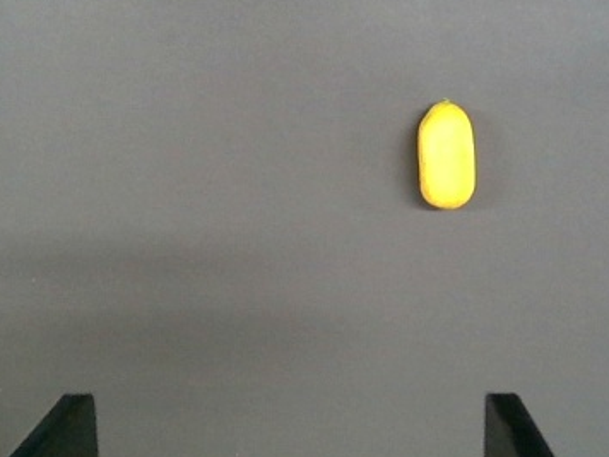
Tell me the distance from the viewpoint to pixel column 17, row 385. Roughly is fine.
Approx. 62 cm.
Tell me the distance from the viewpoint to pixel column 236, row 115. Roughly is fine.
Approx. 55 cm.
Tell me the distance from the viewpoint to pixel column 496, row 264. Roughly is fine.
Approx. 57 cm.
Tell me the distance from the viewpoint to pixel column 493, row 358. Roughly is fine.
Approx. 60 cm.
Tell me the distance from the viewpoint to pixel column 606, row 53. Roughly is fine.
Approx. 53 cm.
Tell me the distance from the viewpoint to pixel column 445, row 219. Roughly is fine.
Approx. 57 cm.
